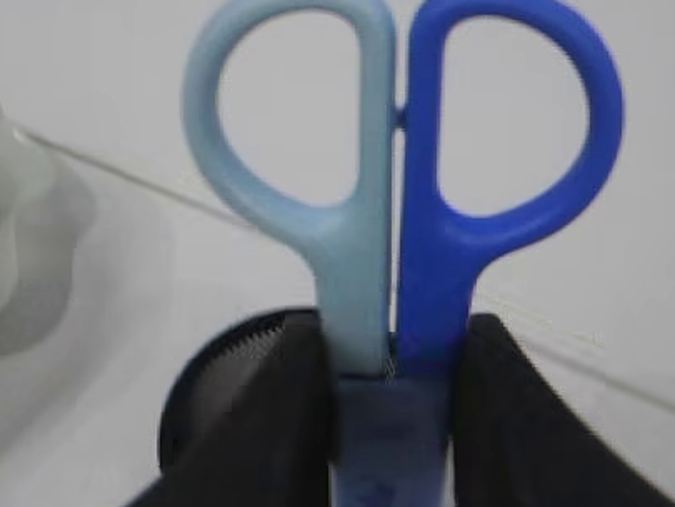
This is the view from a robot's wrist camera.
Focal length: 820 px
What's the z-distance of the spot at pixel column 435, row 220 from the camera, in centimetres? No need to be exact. 10
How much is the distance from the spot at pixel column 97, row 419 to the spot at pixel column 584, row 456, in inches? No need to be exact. 12
